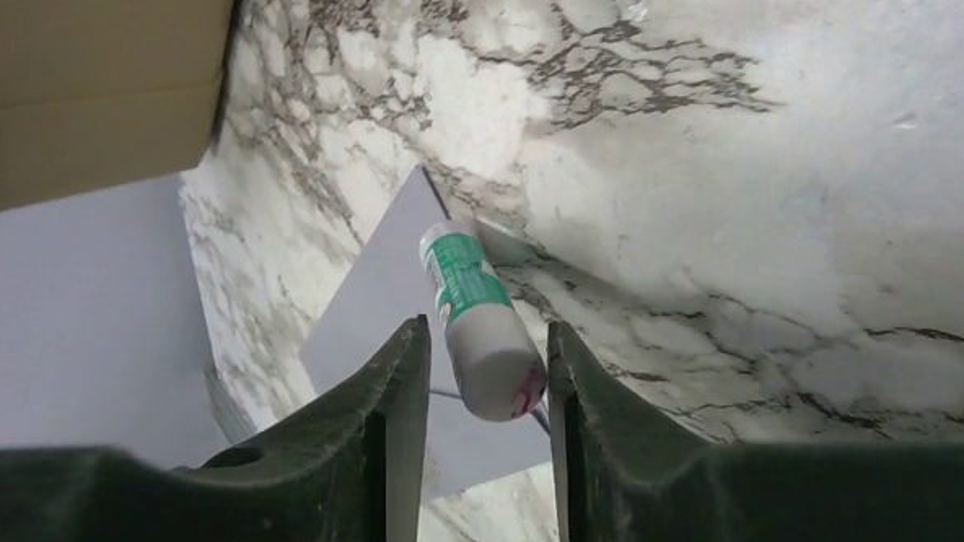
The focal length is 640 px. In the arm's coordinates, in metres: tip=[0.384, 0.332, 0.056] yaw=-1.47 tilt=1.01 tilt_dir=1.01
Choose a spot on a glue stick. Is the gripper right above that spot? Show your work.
Glue stick: at (499, 367)
Where the gripper would land: (491, 337)
Error right in the picture ≈ 0.005 m
Error up in the picture ≈ -0.006 m
Picture right, in the arm's axes = (cos(yaw), sin(yaw)) = (cos(-1.47), sin(-1.47)) = (0.101, -0.995)
Picture up, in the arm's axes = (-sin(yaw), cos(yaw)) = (0.995, 0.101)
Move = error right * picture right + error up * picture up = 0.005 * (0.101, -0.995) + (-0.006) * (0.995, 0.101) = (-0.005, -0.006) m
Target = tip + move = (0.384, 0.332) + (-0.005, -0.006) = (0.379, 0.326) m
Length of the move = sqrt((-0.005)^2 + (-0.006)^2) = 0.008 m
Lined up (within 0.02 m)? 0.008 < 0.02, so yes
